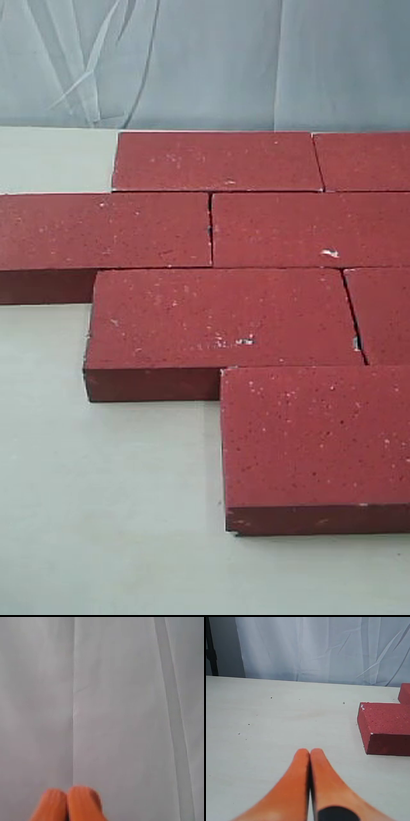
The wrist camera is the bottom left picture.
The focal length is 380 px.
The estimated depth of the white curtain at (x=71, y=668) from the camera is 699 millimeters.
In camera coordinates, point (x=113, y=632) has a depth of 696 millimeters.
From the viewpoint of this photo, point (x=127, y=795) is 755 millimeters away.
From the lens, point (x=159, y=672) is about 718 millimeters away.
